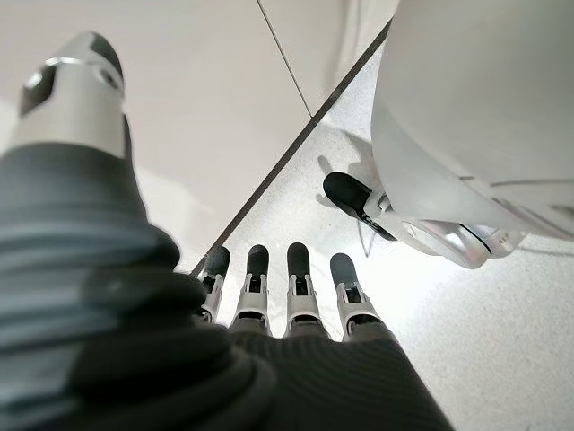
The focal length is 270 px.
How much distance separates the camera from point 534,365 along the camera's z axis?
43.3 cm

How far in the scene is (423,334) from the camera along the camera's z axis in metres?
0.481

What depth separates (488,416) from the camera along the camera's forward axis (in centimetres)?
44.4

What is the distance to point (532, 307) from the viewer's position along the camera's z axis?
437 millimetres

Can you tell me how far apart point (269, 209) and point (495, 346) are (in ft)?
1.543

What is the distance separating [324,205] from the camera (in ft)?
1.831

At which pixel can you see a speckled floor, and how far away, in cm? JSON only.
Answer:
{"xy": [465, 359], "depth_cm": 46.1}

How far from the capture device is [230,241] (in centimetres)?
60.5

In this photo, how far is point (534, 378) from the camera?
16.99 inches

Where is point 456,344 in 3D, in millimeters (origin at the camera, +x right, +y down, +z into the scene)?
(334, 221, 466)

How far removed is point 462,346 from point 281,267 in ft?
1.137

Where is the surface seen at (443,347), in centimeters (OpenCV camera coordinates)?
(31.5, 22.7, 47.1)

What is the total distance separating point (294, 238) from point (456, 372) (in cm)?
36.6

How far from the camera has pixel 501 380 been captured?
444mm

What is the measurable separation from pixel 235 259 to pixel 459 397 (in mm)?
479
